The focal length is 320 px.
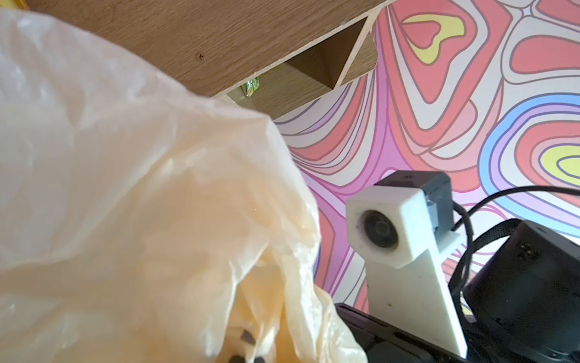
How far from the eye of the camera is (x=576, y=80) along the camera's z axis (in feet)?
2.130

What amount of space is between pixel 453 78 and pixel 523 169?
0.665 feet

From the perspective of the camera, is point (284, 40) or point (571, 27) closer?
point (284, 40)

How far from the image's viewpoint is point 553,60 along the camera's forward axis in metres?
0.650

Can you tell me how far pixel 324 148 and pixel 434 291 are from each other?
0.526 metres

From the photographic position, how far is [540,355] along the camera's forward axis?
20.1 centimetres

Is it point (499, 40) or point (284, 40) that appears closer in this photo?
point (284, 40)

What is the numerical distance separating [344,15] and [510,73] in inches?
20.17

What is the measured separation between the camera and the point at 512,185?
65.9 cm

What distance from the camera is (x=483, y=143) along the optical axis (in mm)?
658

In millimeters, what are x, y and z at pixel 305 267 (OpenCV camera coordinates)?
(5, 28, 109)

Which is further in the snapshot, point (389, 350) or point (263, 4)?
point (263, 4)

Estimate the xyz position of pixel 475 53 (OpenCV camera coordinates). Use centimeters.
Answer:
(33.6, -21.9, 65.5)

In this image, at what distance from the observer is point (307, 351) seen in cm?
9.7

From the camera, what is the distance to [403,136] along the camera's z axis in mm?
663

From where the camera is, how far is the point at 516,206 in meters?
0.660

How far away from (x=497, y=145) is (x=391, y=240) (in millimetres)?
607

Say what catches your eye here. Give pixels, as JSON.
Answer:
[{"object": "plastic bag", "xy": [34, 213]}]
